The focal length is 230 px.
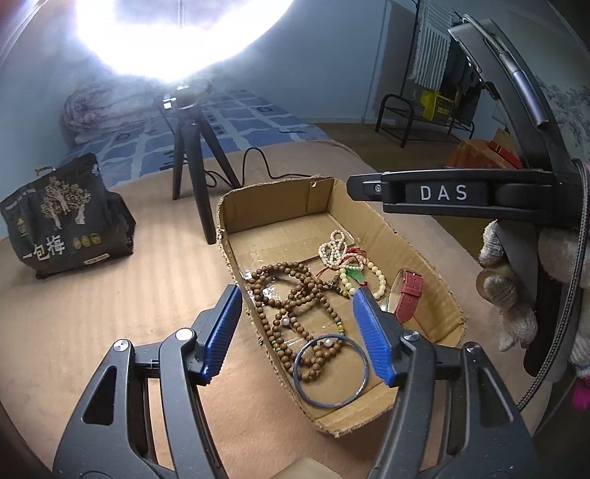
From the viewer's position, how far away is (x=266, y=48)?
113.7cm

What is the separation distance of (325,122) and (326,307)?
184.8 cm

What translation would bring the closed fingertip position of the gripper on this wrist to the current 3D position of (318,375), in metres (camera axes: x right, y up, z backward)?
(0.020, -0.092, -0.040)

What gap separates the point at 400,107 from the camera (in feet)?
5.65

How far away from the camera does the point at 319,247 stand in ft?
0.91

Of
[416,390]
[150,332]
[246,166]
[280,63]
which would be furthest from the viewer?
[280,63]

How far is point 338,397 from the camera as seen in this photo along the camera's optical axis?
0.515ft

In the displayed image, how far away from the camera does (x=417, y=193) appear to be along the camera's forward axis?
0.09 metres

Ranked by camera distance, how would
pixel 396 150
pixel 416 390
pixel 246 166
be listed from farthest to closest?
pixel 396 150, pixel 246 166, pixel 416 390

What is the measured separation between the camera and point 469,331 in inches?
8.18

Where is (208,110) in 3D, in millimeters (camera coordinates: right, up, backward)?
(-364, 510, -803)

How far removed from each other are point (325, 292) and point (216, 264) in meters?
0.13

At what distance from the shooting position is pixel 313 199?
317 millimetres

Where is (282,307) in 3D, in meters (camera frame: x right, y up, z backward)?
(-0.013, -0.076, -0.220)

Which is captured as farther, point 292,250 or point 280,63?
point 280,63

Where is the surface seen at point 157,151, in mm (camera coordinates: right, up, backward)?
(-374, 218, -505)

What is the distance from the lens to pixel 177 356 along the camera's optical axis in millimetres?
61

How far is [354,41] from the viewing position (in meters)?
1.28

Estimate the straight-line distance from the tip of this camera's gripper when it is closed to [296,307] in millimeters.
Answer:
103

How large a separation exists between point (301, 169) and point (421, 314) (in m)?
0.34

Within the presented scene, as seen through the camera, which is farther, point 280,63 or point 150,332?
point 280,63

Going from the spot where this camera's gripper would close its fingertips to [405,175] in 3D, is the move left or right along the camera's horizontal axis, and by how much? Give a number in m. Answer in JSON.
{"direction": "right", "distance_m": 0.048}

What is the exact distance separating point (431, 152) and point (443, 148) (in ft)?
1.19

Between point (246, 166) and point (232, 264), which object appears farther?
point (246, 166)

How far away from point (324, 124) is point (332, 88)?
322mm

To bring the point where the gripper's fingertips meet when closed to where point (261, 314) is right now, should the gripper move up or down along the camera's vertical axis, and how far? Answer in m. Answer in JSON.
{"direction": "down", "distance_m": 0.046}

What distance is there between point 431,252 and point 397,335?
284 millimetres
